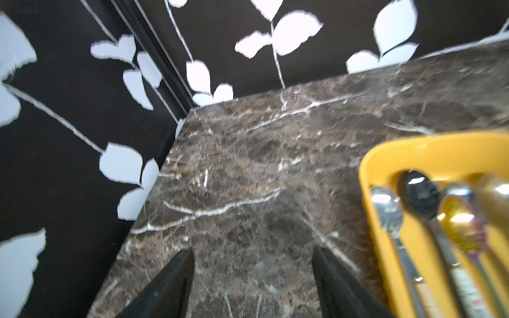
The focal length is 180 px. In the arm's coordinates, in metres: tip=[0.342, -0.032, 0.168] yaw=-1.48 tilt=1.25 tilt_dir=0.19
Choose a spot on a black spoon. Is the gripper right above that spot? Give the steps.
Black spoon: at (418, 192)
Where the gripper would land: (288, 299)
Offset right in the image ~ 0.165 m
Offset up in the image ~ 0.083 m
Image right, in the arm's axes = (cos(yaw), sin(yaw)) = (cos(-1.48), sin(-1.48)) = (0.091, -0.996)
Image up, in the arm's axes = (-sin(yaw), cos(yaw)) = (0.996, 0.091)
Move = offset right * image right + offset up * image up = 0.165 * (0.091, -0.996) + 0.083 * (0.996, 0.091) = (0.098, -0.157) m
Goal = tip + move = (0.342, -0.032) + (0.098, -0.157) = (0.440, -0.189) m
Distance to move = sqrt(0.098**2 + (-0.157)**2) = 0.185 m
Lined up (within 0.02 m)? 0.185 >= 0.02, so no
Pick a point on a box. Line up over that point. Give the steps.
Box: at (366, 170)
Where the gripper would land: (288, 299)
Offset right in the image ~ 0.112 m
Offset up in the image ~ 0.101 m
Image right, in the arm's axes = (cos(yaw), sin(yaw)) = (cos(-1.48), sin(-1.48)) = (0.091, -0.996)
Image up, in the arm's axes = (-sin(yaw), cos(yaw)) = (0.996, 0.091)
Move = offset right * image right + offset up * image up = 0.112 * (0.091, -0.996) + 0.101 * (0.996, 0.091) = (0.111, -0.102) m
Goal = tip + move = (0.342, -0.032) + (0.111, -0.102) = (0.453, -0.134) m
Distance to move = sqrt(0.111**2 + (-0.102)**2) = 0.151 m
Already lined up (within 0.02 m)? 0.151 >= 0.02, so no
